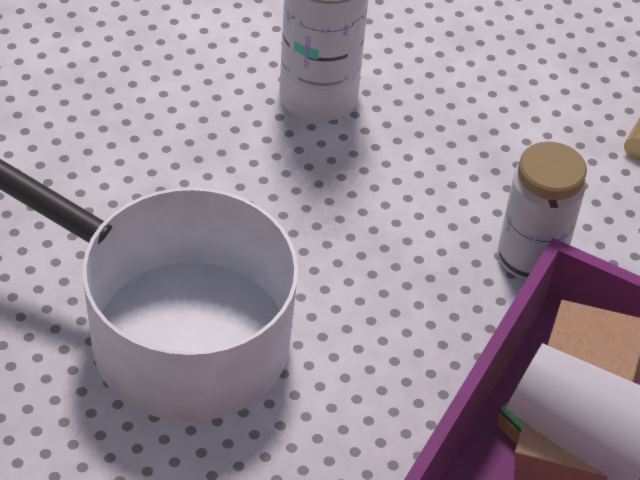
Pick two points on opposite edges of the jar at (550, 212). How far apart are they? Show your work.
Real size ≈ 5.9 cm
Edge pixels: (507, 202), (576, 219)
Apparent size = sqrt((576 - 507)^2 + (219 - 202)^2) = 71 px
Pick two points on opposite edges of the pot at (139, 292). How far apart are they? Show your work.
Real size ≈ 17.1 cm
Edge pixels: (124, 400), (153, 193)
Apparent size = sqrt((153 - 124)^2 + (400 - 193)^2) = 209 px
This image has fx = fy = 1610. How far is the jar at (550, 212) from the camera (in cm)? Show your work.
Distance from the camera = focal length * real size / apparent size = 1610 * 5.9 / 71 = 133.8 cm
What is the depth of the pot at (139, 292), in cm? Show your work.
Distance from the camera = focal length * real size / apparent size = 1610 * 17.1 / 209 = 131.7 cm
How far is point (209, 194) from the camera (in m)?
1.326
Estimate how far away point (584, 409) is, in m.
1.167
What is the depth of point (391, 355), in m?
1.344
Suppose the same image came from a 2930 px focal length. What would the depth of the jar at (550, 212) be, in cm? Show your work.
Distance from the camera = focal length * real size / apparent size = 2930 * 5.9 / 71 = 243.5 cm
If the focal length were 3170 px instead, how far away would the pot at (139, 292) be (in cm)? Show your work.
Distance from the camera = focal length * real size / apparent size = 3170 * 17.1 / 209 = 259.4 cm
